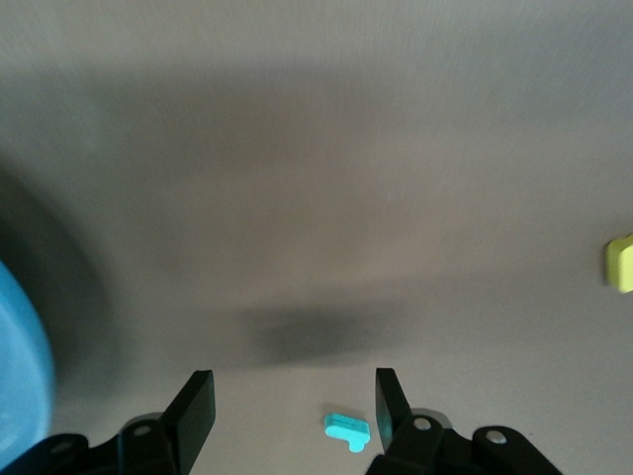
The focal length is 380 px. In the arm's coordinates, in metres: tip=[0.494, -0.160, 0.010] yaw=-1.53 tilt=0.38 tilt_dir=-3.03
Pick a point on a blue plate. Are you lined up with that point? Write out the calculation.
Blue plate: pixel (32, 381)
Spot straight below the gripper: (296, 351)
Gap right in the image ≈ -0.100 m
Gap up in the image ≈ 0.018 m (measured in the arm's xy plane; from this camera angle, the point appears below the landing spot)
Image right, in the arm's axes = (cos(yaw), sin(yaw)) = (cos(-1.53), sin(-1.53)) = (0.041, -0.999)
Image up, in the arm's axes = (-sin(yaw), cos(yaw)) = (0.999, 0.041)
Move = gap right * image right + gap up * image up = -0.100 * (0.041, -0.999) + 0.018 * (0.999, 0.041) = (0.014, 0.101) m
Target = tip + move = (0.494, -0.160) + (0.014, 0.101) = (0.508, -0.059) m
Distance to move = sqrt(0.014^2 + 0.101^2) = 0.102 m
Lined up (within 0.02 m)? 0.102 >= 0.02, so no
